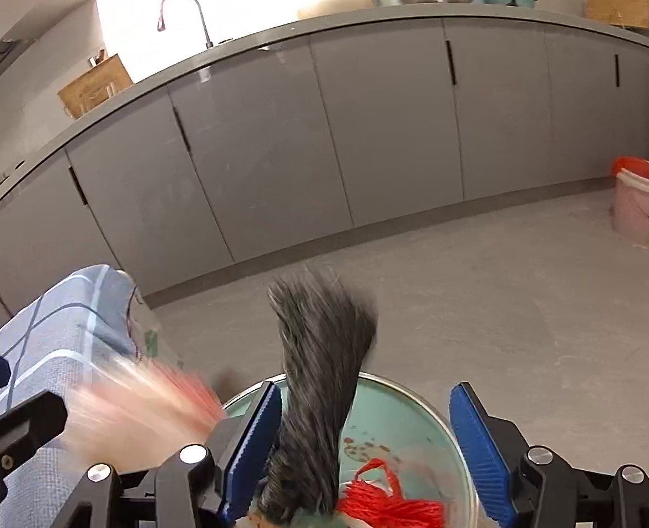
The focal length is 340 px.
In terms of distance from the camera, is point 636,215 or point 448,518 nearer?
point 448,518

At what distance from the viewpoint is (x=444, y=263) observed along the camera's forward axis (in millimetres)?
989

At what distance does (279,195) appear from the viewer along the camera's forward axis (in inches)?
41.84

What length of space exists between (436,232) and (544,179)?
1.686 ft

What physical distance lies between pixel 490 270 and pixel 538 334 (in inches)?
10.75

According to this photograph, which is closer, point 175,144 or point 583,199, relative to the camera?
point 175,144

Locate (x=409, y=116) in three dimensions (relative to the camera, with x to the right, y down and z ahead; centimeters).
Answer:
(24.6, -46.0, 96.2)

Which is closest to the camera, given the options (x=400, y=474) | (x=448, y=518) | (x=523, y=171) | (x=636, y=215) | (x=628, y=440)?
(x=448, y=518)

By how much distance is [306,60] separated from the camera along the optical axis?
33.59 inches

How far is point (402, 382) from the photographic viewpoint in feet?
2.278

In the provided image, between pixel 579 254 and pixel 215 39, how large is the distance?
158.5 cm

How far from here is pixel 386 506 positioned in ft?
0.780

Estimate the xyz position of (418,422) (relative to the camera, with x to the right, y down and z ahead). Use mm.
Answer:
(68, 116, 226)

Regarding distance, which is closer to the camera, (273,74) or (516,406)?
(516,406)

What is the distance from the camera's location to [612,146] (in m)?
1.017

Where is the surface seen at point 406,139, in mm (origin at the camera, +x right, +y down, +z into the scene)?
(247, -395, 1003)

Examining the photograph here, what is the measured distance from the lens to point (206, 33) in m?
1.118

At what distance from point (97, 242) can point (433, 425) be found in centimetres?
124.6

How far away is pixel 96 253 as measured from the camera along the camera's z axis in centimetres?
106.5

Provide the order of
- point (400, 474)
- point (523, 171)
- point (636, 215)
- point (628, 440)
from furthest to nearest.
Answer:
point (523, 171) → point (636, 215) → point (628, 440) → point (400, 474)

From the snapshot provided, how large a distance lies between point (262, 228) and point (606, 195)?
141.1 cm

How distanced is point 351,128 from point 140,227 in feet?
2.482

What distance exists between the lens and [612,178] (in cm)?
110.4
